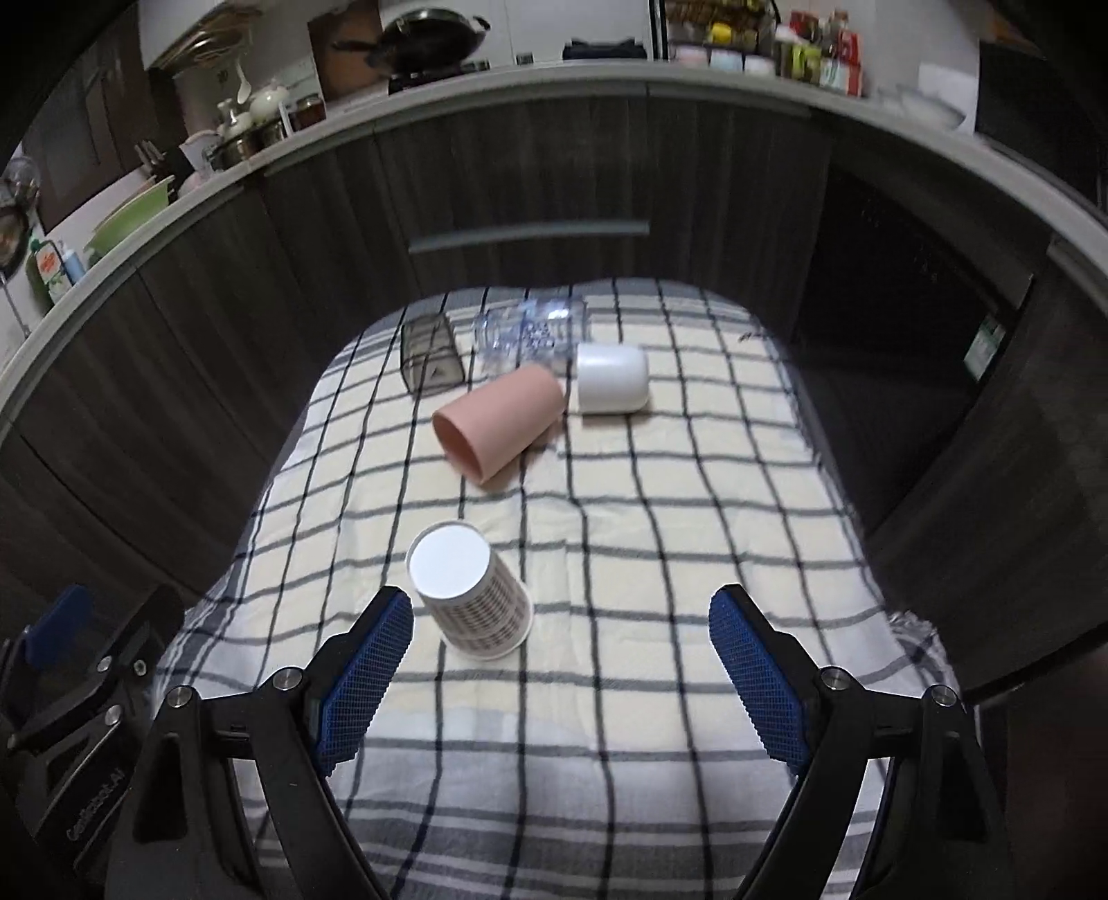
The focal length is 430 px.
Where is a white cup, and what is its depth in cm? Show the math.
Pixel: (613, 380)
Edge pixels: (575, 379), (649, 379)
Apparent size = 649 − 575 = 74 px
Physical size ≈ 6.5 cm
Distance from the camera = focal length × physical size ÷ apparent size = 430 × 6.5 ÷ 74 = 37.8 cm
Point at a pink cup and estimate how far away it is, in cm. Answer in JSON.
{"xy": [502, 422], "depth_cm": 33.7}
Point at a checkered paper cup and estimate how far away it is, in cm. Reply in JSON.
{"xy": [471, 595], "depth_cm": 21.8}
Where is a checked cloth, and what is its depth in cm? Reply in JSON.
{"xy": [658, 526], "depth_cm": 32.9}
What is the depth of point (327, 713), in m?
0.06
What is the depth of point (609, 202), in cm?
79.0
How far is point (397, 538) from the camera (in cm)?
34.3
